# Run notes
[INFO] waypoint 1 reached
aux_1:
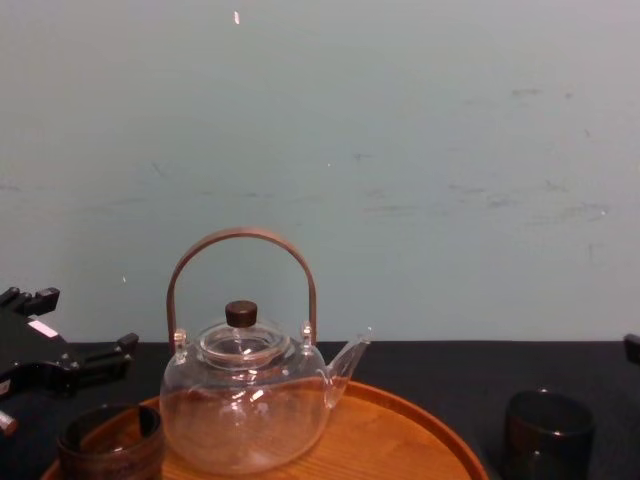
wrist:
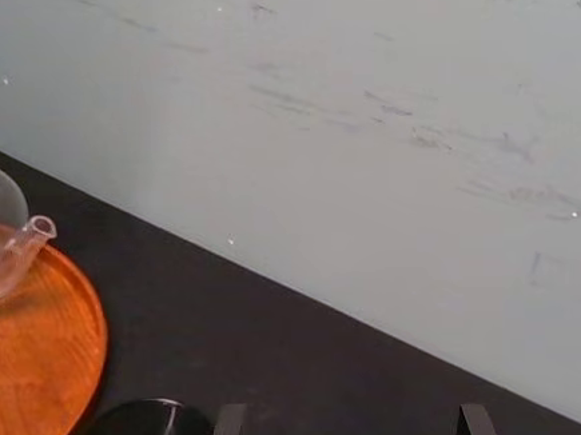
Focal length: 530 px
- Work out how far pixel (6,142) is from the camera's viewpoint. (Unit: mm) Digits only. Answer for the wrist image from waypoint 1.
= 605
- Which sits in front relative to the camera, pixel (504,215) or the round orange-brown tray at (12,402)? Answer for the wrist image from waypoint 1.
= round orange-brown tray at (12,402)
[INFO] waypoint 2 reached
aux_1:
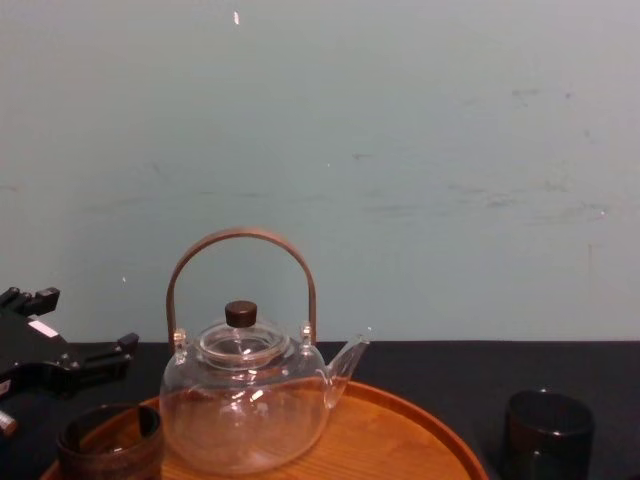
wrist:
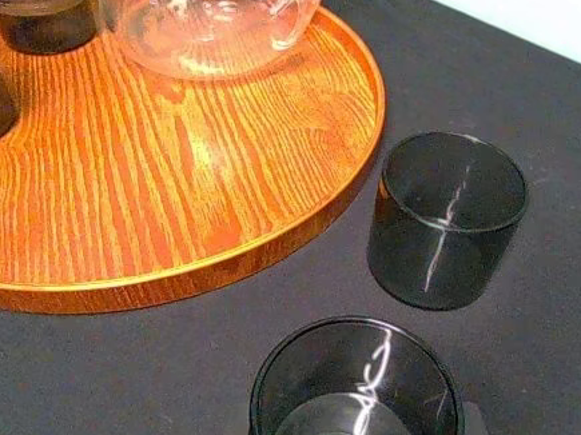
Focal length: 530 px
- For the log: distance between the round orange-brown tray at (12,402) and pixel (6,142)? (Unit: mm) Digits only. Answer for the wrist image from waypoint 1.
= 384
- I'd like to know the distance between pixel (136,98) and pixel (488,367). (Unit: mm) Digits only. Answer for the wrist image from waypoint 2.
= 276
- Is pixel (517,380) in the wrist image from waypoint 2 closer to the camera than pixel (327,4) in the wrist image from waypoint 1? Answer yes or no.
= yes
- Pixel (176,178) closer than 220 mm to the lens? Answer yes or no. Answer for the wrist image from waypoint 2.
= no
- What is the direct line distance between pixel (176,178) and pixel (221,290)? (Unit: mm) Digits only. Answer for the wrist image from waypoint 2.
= 83
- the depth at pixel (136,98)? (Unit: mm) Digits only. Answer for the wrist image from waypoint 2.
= 364
